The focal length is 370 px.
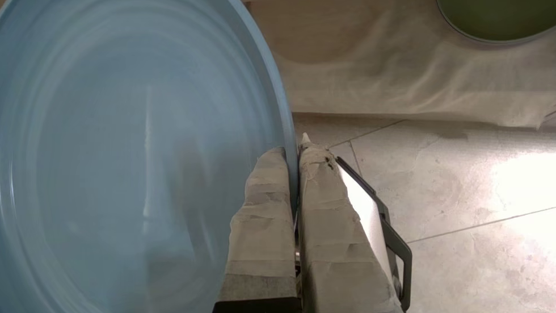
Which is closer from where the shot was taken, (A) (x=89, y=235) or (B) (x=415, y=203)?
(A) (x=89, y=235)

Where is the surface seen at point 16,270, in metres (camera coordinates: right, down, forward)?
(-0.142, 0.061, 0.188)

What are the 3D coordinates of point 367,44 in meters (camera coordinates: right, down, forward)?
(0.147, -0.186, 0.624)

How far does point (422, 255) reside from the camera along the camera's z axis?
1007mm

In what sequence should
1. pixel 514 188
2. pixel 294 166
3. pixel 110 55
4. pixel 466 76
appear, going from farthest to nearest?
pixel 514 188
pixel 466 76
pixel 110 55
pixel 294 166

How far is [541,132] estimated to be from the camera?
920 mm

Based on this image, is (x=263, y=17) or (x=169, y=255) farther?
(x=263, y=17)

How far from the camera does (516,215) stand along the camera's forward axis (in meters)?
0.933

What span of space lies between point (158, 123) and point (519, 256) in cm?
103.6

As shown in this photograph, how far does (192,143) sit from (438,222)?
0.969m

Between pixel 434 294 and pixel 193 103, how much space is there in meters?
1.024

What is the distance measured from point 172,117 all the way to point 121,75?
35mm

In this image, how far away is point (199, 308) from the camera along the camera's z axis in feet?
0.565

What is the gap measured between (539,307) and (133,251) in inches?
42.05

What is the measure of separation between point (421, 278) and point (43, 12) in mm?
1054

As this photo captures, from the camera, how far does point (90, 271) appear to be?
190mm

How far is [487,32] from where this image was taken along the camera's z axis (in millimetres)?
539

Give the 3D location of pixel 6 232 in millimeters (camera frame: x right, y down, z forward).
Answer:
(-149, 41, 191)

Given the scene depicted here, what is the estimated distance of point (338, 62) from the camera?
641mm

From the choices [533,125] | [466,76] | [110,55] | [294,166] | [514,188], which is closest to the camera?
[294,166]

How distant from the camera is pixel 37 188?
0.196 meters

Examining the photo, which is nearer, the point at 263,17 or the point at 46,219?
the point at 46,219

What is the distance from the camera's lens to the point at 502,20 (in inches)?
21.03
